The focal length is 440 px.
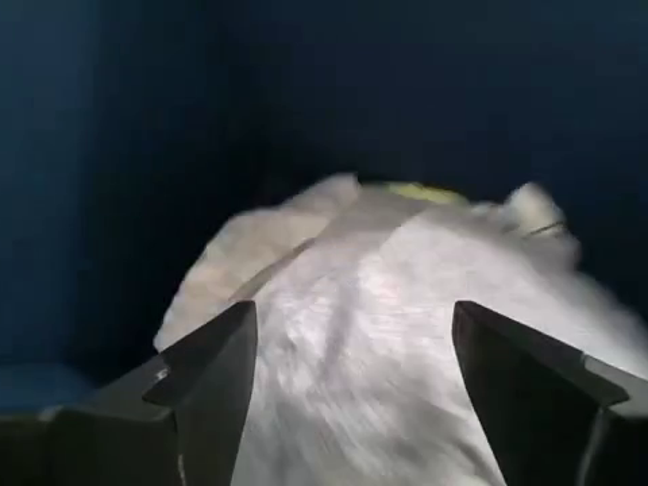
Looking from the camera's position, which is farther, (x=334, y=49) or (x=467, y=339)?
(x=334, y=49)

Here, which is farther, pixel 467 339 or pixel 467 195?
pixel 467 195

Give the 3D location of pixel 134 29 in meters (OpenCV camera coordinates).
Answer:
(-0.097, -0.110, 0.223)

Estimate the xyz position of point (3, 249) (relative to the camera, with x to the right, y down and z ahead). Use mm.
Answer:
(-159, 3, 215)

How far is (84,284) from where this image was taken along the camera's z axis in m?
0.272

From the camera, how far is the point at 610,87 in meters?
0.163

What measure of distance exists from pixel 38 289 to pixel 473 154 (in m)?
0.251

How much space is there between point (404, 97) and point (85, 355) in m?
0.268

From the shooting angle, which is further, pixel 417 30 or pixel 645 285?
pixel 645 285

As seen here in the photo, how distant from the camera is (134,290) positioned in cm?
31.7

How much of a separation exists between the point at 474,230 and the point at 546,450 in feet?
0.620

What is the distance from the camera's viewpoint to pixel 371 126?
0.258m

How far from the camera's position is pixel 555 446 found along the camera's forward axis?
69 millimetres

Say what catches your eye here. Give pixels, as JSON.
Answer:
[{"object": "whitish cloth", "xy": [408, 336]}]

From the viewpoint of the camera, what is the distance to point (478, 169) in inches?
9.51

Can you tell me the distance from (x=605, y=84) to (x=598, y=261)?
12.4 cm

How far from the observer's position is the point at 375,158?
0.283m

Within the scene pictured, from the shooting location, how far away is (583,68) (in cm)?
16.3
